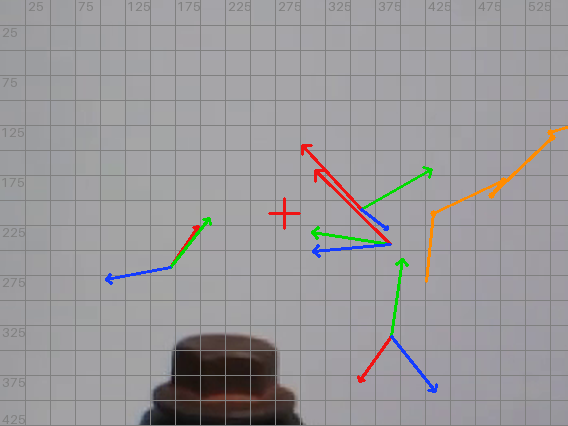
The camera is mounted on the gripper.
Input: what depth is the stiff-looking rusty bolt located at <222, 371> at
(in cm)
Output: about 10.6 centimetres
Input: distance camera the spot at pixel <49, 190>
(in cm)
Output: about 62.7 centimetres
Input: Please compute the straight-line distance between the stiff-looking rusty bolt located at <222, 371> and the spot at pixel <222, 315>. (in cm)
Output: about 52.0 centimetres
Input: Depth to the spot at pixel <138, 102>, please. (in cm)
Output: about 60.3 centimetres
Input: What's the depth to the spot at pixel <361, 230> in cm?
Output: about 59.2 centimetres
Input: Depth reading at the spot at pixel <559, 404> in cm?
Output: about 59.2 centimetres
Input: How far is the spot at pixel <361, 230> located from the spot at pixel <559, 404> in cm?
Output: about 18.6 centimetres
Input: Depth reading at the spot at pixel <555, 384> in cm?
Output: about 59.0 centimetres
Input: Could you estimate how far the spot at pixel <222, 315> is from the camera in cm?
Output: about 62.1 centimetres
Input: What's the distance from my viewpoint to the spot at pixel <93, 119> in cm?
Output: about 61.1 centimetres
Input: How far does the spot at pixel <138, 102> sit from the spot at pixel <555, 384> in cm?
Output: about 36.6 centimetres
